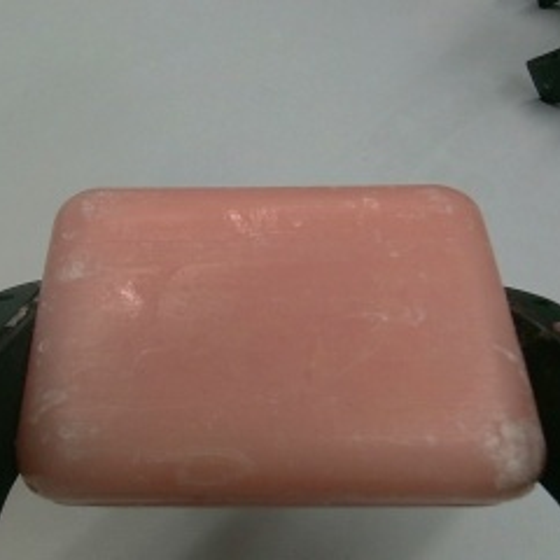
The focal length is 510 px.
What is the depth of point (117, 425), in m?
0.069
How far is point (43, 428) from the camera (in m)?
0.070
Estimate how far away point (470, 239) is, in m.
0.081
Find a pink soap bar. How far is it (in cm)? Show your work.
Pixel: (276, 355)
Opposite edges: (33, 345), (516, 345)
Span in the image = 516 - 33 = 483 px
True span ≈ 7.1 cm
Depth = focal length · true span / span in the image = 510 · 7.1 / 483 = 7.5 cm
